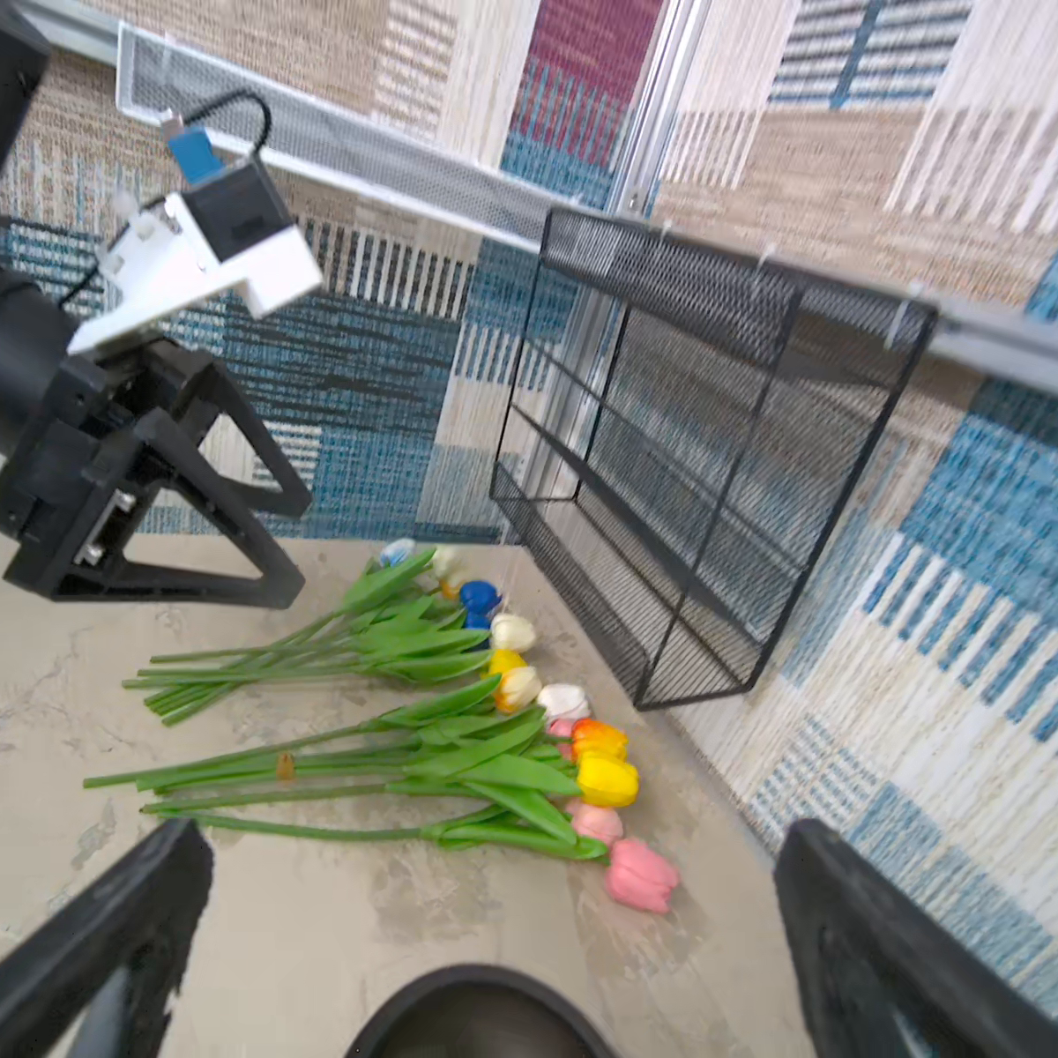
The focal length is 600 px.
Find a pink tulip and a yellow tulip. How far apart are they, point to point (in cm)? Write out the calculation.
Pink tulip: at (639, 875), depth ≈ 39.0 cm
Yellow tulip: at (604, 777), depth ≈ 41.2 cm
Gap across the image ≈ 5.5 cm
Depth gap = 41.2 - 39.0 = 2.2 cm
Distance = √(gap across the image² + depth gap²) = √(5.5² + 2.2²) = 5.9 cm
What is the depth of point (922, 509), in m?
0.42
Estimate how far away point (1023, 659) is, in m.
0.37
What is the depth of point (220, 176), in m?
0.21
